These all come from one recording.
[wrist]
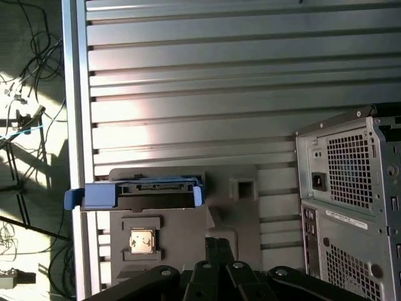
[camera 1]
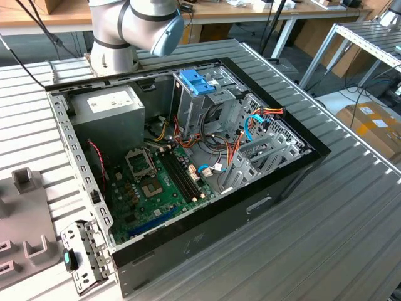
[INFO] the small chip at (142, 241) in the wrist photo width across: 3 cm
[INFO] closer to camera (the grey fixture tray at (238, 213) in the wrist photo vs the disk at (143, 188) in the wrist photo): the disk
